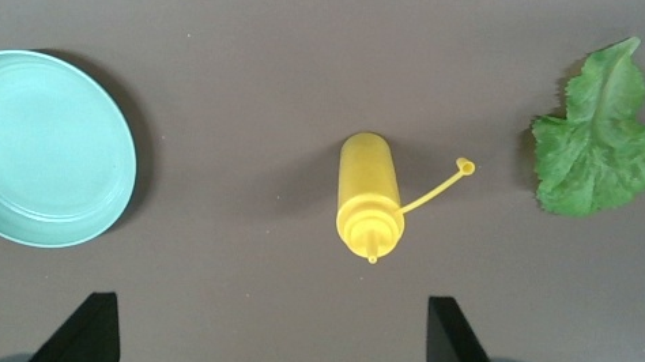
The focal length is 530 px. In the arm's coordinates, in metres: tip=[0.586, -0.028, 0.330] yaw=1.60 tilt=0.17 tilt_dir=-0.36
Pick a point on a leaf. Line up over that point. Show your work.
Leaf: at (595, 154)
Where the gripper would land: (318, 85)
Offset right in the image ≈ 0.253 m
Offset up in the image ≈ -0.063 m
Image right, in the arm's axes = (cos(yaw), sin(yaw)) = (cos(1.60), sin(1.60)) = (-0.029, 1.000)
Image up, in the arm's axes = (-sin(yaw), cos(yaw)) = (-1.000, -0.029)
Move = offset right · image right + offset up · image up = 0.253 · (-0.029, 1.000) + (-0.063) · (-1.000, -0.029) = (0.056, 0.255) m
Target = tip + move = (0.586, -0.028) + (0.056, 0.255) = (0.642, 0.227) m
Length of the move = √(0.056² + 0.255²) = 0.261 m
Already lined up (within 0.02 m)? 0.261 ≥ 0.02, so no
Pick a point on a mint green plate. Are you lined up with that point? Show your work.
Mint green plate: at (31, 144)
Where the gripper would land: (318, 85)
Offset right in the image ≈ -0.280 m
Offset up in the image ≈ -0.058 m
Image right, in the arm's axes = (cos(yaw), sin(yaw)) = (cos(1.60), sin(1.60)) = (-0.029, 1.000)
Image up, in the arm's axes = (-sin(yaw), cos(yaw)) = (-1.000, -0.029)
Move = offset right · image right + offset up · image up = -0.280 · (-0.029, 1.000) + (-0.058) · (-1.000, -0.029) = (0.066, -0.278) m
Target = tip + move = (0.586, -0.028) + (0.066, -0.278) = (0.652, -0.306) m
Length of the move = √(0.066² + (-0.278)²) = 0.286 m
Lined up (within 0.02 m)? 0.286 ≥ 0.02, so no
